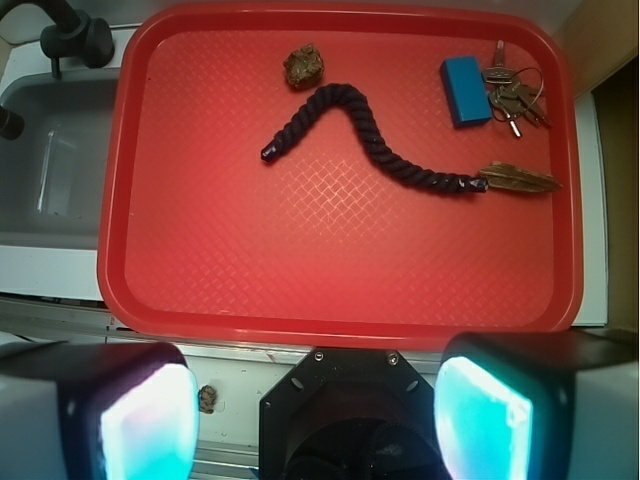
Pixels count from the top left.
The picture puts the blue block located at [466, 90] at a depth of 27.9 cm.
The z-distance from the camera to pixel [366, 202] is 28.6 cm.
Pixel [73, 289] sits 29.3 cm from the camera.
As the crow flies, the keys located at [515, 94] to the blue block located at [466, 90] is 5.1 cm.
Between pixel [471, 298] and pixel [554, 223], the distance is 10.2 cm.
